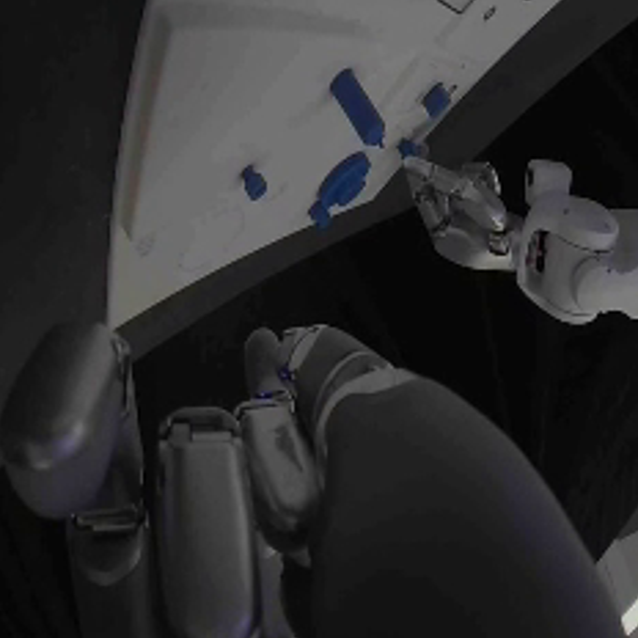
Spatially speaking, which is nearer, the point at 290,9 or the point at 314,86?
the point at 290,9

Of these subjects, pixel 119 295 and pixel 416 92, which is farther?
pixel 416 92

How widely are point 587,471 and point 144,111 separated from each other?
49.64 inches

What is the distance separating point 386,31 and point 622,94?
3.837ft

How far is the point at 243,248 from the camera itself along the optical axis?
36.2 centimetres

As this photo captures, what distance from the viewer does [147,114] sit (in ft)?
0.47

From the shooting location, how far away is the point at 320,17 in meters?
0.17

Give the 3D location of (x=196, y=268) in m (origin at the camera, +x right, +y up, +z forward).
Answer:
(-0.105, 0.037, 0.317)

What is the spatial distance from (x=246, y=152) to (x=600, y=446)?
1.19 m

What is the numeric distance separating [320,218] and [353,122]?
0.18 m

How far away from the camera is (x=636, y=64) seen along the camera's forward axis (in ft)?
2.77

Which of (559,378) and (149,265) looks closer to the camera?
(149,265)

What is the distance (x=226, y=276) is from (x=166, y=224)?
0.20 meters

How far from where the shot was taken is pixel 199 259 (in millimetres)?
310

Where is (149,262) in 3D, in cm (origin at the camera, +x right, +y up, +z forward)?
(-11.9, 3.5, 25.3)

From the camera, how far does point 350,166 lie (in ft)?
1.15

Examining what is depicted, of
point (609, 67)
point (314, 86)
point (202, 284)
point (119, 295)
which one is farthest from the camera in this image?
point (609, 67)

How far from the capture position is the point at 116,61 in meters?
0.13

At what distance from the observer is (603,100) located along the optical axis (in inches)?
33.88

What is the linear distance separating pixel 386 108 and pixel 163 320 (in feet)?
0.86

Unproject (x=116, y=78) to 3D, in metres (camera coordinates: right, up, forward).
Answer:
(-0.085, 0.084, 0.138)

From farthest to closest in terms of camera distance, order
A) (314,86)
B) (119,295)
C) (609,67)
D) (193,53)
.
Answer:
(609,67)
(119,295)
(314,86)
(193,53)

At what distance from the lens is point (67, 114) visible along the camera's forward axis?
0.13 m
